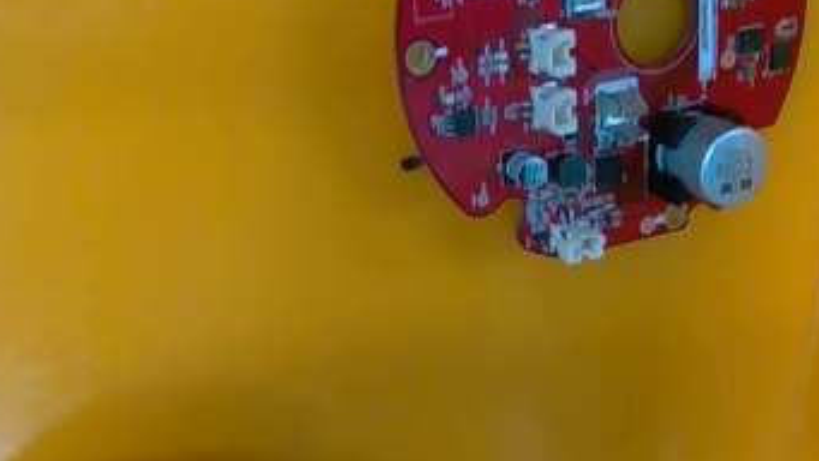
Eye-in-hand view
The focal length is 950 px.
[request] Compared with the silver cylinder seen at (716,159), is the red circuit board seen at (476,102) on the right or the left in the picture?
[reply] left
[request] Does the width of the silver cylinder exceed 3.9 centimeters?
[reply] no
